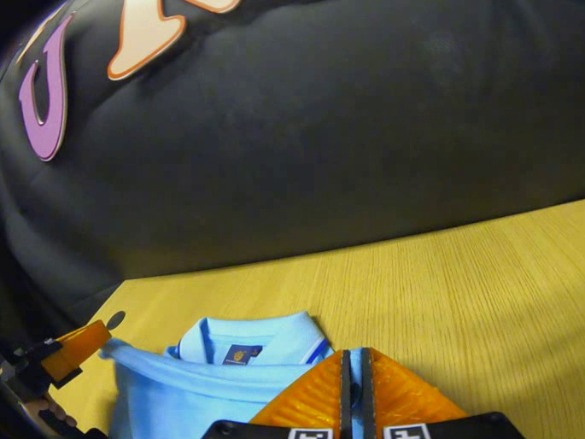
Query: The spot at [456, 330] is how far from the camera?
(1) 0.28 m
(2) 0.09 m
(3) 0.16 m
Result: 3
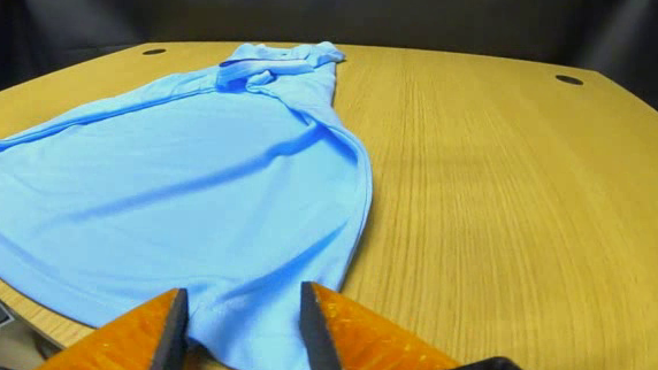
Query: The table at [544, 207] is how far from the camera?
(1) 0.11 m
(2) 0.05 m
(3) 0.22 m
Result: 3
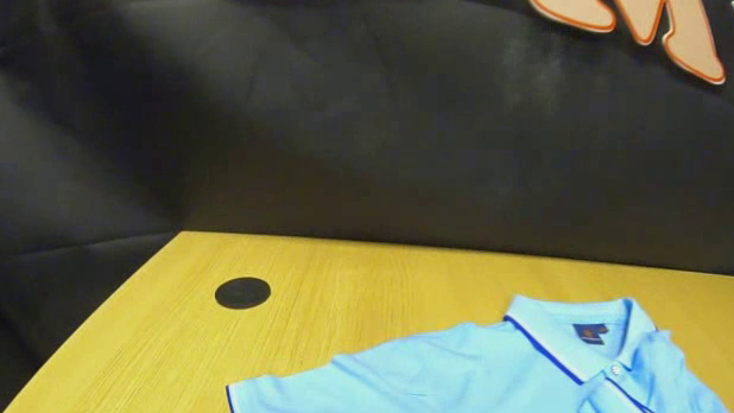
Query: The dark-trimmed collar at [574, 326] is how far from the camera?
(1) 0.18 m
(2) 0.30 m
Result: 2
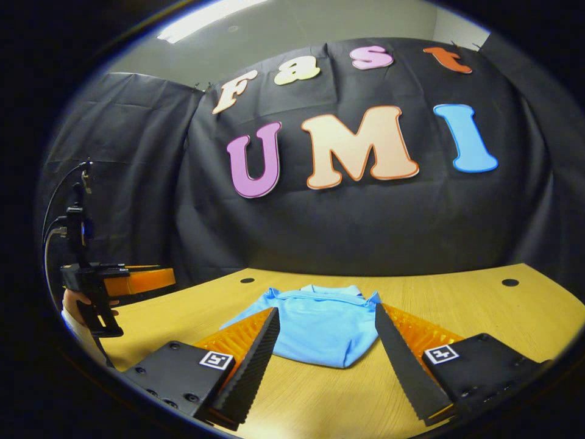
Query: The shirt at [320, 326] is how far from the camera?
(1) 0.61 m
(2) 0.31 m
Result: 2
